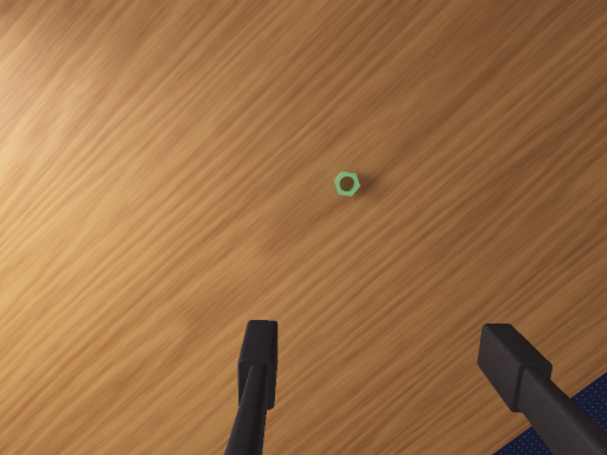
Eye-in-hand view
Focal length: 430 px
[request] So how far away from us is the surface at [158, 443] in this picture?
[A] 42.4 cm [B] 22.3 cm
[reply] A
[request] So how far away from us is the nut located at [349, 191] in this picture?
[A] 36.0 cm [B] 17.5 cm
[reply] A
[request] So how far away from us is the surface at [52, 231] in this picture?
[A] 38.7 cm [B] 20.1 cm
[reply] A
